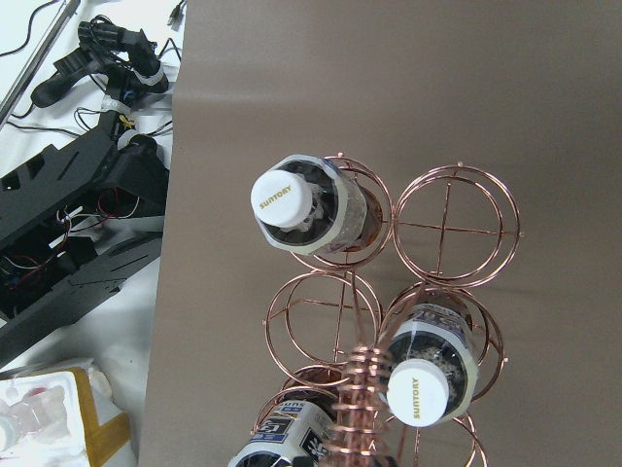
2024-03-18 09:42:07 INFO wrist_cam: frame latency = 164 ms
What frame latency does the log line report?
The log line reports a frame latency of 164 ms.
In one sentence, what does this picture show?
A copper-coloured wire rack with a coiled handle holds several drink bottles on a brownish-grey surface, with black robotic equipment and cables off to the left.
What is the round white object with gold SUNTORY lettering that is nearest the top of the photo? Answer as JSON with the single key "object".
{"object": "bottle cap"}
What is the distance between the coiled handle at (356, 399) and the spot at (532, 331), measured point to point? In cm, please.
31.4 centimetres.
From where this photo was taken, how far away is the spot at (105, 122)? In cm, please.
63.8 centimetres.
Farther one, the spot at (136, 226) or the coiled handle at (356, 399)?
The spot at (136, 226).
